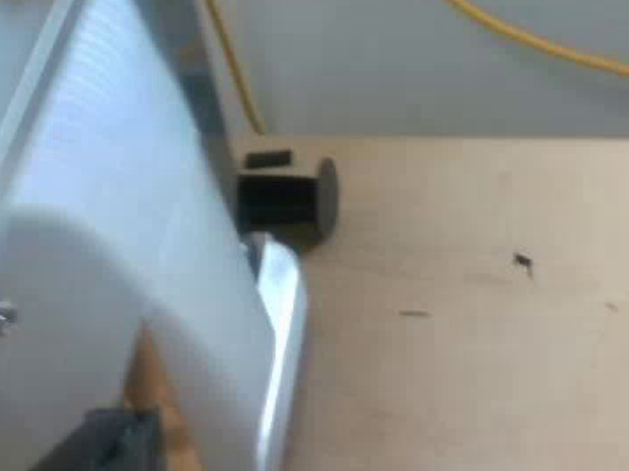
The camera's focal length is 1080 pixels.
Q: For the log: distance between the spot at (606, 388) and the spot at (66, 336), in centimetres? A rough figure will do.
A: roughly 36cm
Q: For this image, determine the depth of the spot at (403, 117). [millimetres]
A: roughly 1316mm
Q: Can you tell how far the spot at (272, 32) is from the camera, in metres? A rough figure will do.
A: roughly 1.25m
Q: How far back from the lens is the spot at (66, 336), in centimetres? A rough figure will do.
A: roughly 32cm
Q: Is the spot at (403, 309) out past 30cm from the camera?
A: yes
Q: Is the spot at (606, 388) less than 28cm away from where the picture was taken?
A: no
